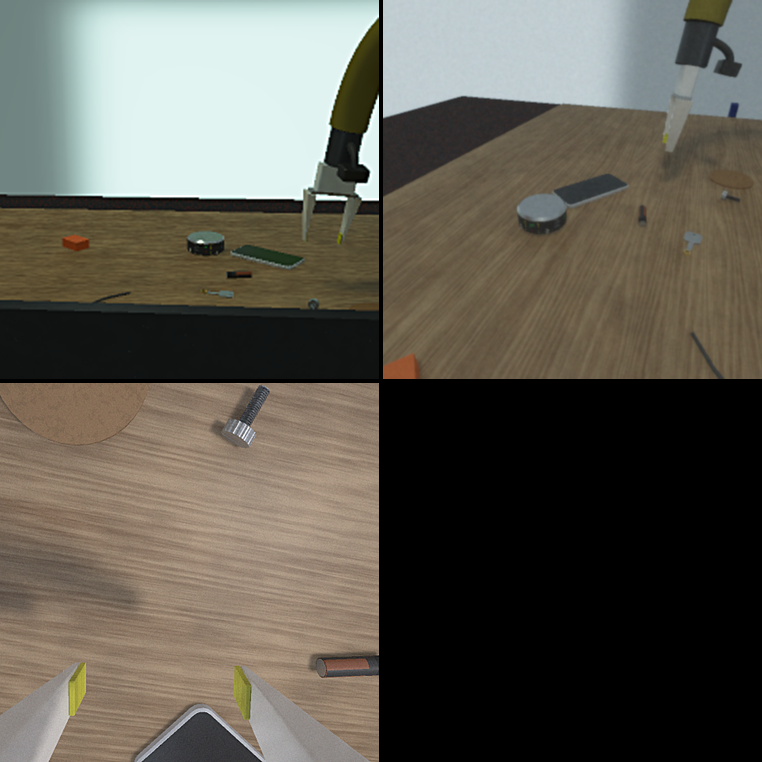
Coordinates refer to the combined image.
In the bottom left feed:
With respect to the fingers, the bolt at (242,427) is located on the right.
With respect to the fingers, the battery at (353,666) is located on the right.
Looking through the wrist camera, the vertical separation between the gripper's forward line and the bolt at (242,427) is 12.5 cm up.
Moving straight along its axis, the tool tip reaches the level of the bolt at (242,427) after 5.4 cm.
